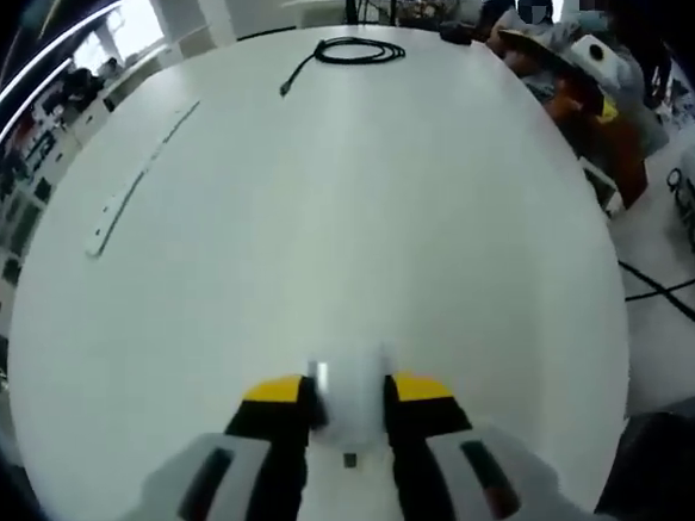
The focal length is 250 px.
The camera sees the spot at column 196, row 88 at a depth of 0.34 meters.
The camera sees the spot at column 321, row 234 at a depth of 0.17 meters.
The camera sees the spot at column 304, row 193 at a depth of 0.19 meters.
The camera sees the spot at column 252, row 84 at a depth of 0.30 meters.
The camera sees the spot at column 421, row 57 at a depth of 0.32 meters.
The camera sees the spot at column 321, row 266 at a depth of 0.16 meters.
From the look of it, the spot at column 492, row 69 is 0.31 meters from the camera.
